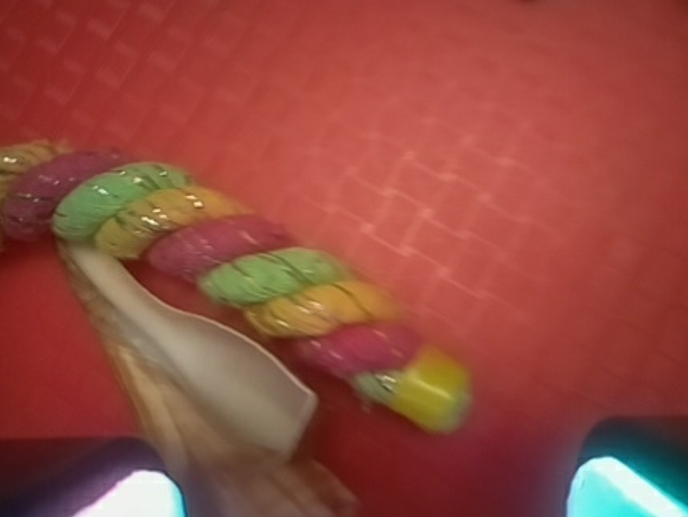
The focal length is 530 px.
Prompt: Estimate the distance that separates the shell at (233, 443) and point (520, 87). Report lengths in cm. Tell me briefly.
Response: Close to 8.4 centimetres.

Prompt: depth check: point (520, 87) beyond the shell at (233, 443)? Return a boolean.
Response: true

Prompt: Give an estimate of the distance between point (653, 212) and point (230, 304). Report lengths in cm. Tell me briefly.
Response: approx 8.1 centimetres

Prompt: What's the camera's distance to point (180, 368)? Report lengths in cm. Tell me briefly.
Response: Estimated at 8.8 centimetres.

